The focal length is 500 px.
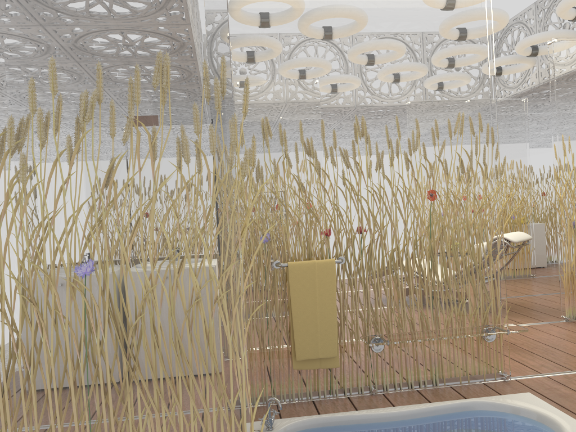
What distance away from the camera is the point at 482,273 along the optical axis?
3.15 m

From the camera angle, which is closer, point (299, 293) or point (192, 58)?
point (192, 58)

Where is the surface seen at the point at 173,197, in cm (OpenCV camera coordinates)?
(-39, -6, 169)

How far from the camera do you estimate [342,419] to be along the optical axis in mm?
2777

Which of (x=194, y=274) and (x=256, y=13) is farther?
(x=256, y=13)

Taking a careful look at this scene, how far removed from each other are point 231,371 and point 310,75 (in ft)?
6.32

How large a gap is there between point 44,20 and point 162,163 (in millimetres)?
599

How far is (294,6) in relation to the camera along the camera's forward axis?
3.00 metres

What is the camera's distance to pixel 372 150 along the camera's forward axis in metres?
3.06

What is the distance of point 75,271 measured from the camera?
165 centimetres

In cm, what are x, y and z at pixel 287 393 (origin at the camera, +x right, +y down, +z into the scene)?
(-1, 107, 300)

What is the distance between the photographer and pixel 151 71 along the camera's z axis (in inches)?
66.1

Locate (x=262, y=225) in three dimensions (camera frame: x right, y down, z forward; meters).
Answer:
(-0.15, 0.06, 2.98)

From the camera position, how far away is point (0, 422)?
1622 millimetres

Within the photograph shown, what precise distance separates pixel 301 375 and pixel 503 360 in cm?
130

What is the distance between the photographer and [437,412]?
2840 millimetres

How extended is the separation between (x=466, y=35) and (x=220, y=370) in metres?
2.58

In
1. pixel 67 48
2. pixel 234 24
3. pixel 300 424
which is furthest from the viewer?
pixel 234 24

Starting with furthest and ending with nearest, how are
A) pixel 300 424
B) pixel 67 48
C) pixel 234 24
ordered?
1. pixel 234 24
2. pixel 300 424
3. pixel 67 48

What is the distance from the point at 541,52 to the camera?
6414mm

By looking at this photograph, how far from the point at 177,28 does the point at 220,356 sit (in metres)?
1.13

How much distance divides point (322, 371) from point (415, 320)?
2.15 feet

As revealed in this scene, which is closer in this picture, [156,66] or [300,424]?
[156,66]
